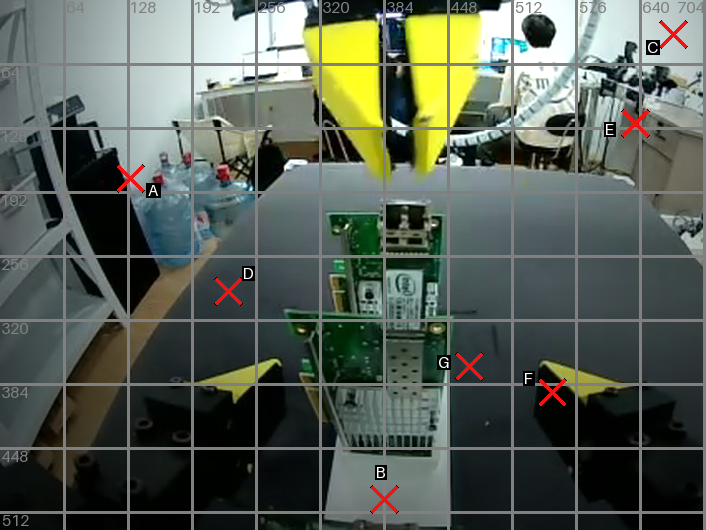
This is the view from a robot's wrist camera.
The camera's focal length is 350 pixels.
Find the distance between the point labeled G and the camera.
27.6 centimeters
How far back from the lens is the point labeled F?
9.2 centimeters
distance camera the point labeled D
38.6 centimeters
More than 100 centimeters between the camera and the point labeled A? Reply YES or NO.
YES
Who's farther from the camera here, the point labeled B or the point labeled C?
The point labeled C
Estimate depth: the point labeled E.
143.0 centimeters
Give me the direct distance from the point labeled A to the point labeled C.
432.4 centimeters
